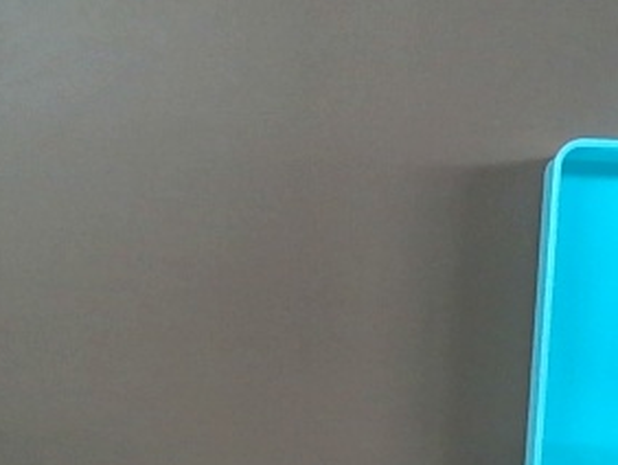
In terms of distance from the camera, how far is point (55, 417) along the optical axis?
1.960ft

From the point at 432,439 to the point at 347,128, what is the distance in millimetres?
216

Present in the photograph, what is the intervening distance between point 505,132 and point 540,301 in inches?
4.34

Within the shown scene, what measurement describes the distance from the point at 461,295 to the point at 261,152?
0.159 metres

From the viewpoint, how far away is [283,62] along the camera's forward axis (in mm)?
554

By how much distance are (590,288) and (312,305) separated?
0.184 metres

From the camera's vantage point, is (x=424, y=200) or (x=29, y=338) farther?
(x=29, y=338)

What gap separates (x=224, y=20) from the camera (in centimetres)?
55.7

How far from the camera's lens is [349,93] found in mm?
551

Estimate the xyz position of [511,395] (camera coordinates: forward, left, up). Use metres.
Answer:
(0.554, -0.137, -0.110)

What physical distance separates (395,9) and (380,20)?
0.038 feet

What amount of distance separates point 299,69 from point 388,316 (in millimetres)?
169

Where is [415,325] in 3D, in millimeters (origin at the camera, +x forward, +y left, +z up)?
(559, -71, -62)

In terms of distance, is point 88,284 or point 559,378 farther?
point 88,284

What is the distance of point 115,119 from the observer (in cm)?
57.2

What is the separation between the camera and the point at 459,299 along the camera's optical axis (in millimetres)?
554

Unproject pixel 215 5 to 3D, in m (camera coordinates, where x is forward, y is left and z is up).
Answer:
(0.557, 0.056, 0.140)

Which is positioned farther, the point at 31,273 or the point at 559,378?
the point at 31,273

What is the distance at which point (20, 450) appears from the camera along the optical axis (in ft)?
1.978

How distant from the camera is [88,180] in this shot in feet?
1.897

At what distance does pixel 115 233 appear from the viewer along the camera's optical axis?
0.579m
